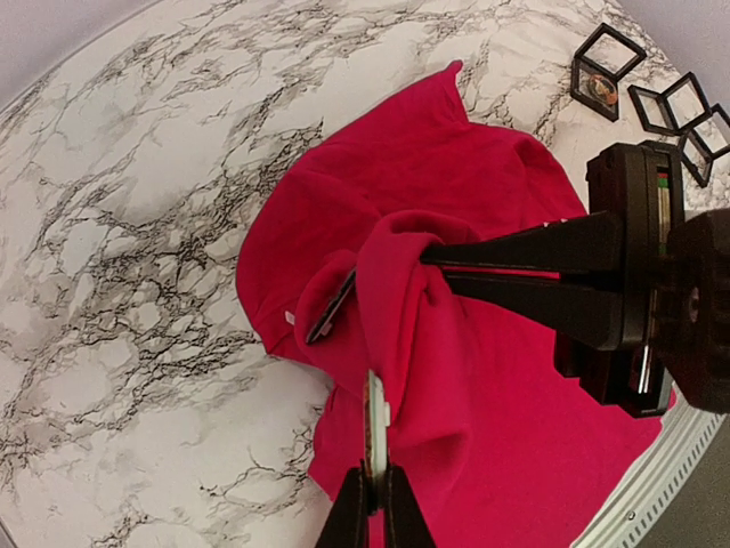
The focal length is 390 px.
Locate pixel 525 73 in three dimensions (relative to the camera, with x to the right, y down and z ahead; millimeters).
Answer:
(175, -237, 372)

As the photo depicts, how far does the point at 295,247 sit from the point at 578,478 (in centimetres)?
32.9

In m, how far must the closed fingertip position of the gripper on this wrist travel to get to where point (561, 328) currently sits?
0.078

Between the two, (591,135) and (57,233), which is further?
(591,135)

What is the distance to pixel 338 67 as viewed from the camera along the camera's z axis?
0.338 metres

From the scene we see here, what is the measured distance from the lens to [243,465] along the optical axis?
267 millimetres

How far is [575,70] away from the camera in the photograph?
1.245 ft

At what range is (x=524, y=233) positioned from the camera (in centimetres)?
12.5

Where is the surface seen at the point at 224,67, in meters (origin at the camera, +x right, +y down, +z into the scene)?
(-0.147, -0.212, 0.323)

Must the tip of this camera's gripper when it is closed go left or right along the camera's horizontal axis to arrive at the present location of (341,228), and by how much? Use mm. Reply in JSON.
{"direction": "left", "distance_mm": 23}

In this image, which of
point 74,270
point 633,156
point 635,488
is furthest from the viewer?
point 635,488

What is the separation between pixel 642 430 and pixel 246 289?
1.306 ft

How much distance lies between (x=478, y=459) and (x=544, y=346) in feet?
0.369

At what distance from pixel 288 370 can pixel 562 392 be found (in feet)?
0.779

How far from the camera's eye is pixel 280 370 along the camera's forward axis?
0.284 metres

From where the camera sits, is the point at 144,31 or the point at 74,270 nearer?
the point at 74,270

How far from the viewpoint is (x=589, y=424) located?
304 mm

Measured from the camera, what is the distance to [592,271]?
4.51 inches

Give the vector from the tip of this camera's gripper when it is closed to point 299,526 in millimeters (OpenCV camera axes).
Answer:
(-59, 143, 170)

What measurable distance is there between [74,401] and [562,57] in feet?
2.111

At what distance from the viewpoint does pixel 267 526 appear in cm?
26.0

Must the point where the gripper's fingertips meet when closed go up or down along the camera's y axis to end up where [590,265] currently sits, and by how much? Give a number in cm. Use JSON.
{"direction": "up", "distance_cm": 5.8}

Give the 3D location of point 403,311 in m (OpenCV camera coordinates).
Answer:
(0.010, 0.009, 0.119)

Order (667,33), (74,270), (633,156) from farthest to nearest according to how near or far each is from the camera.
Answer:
(667,33) > (74,270) > (633,156)

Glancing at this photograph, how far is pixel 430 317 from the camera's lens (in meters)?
0.123

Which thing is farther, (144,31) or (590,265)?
(144,31)

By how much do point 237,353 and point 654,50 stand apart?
2.412ft
